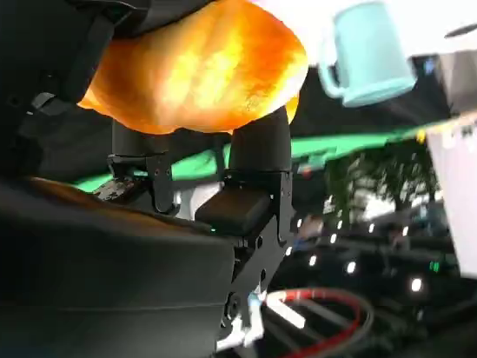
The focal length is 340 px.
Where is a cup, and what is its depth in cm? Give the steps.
Pixel: (374, 69)
Endpoints: (319, 73), (398, 41)
Size in the image = √((398 − 319)² + (73 − 41)²) = 85 px
Actual size ≈ 8.9 cm
Distance = focal length × actual size ÷ size in the image = 340 × 8.9 ÷ 85 = 35.6 cm
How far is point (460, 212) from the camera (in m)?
2.332
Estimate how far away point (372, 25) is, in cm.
35.7
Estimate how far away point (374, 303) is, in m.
4.009
